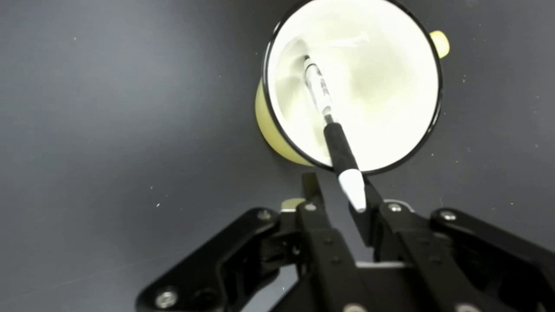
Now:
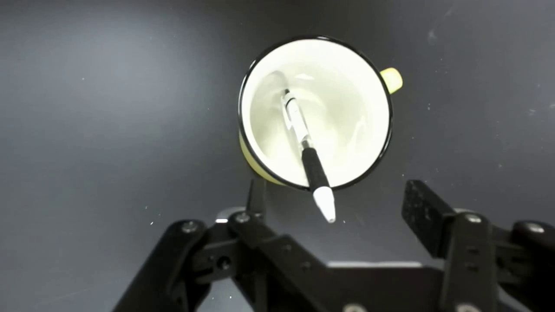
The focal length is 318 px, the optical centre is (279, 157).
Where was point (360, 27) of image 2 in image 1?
out of view
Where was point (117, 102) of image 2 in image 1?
[113, 72]
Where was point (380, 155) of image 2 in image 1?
[428, 130]
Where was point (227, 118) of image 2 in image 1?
[239, 89]
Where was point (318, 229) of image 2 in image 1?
[341, 212]
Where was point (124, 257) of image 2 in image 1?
[130, 245]
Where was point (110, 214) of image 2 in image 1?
[111, 199]
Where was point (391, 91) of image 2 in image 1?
[435, 56]
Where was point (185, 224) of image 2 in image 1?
on the gripper
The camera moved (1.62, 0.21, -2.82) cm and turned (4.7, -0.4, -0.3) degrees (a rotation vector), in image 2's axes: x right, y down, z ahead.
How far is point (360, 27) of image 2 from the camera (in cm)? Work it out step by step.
Match in image 1: out of view, so can't triangulate
Depth ≈ 29.9 cm
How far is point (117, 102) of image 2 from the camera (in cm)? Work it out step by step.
Match in image 1: (113, 72)
Lens distortion: small
Without the rotation = (113, 72) rotated by (-4.7, 0.4, 0.3) degrees = (119, 99)
Shift in y = 99 - 102 = -3 px, too small to triangulate
Depth ≈ 25.3 cm
